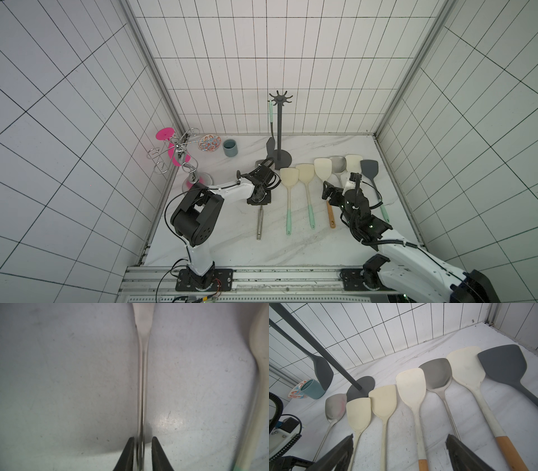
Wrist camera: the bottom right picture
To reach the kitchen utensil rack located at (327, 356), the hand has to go left.
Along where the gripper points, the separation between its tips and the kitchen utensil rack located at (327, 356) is 23 cm.
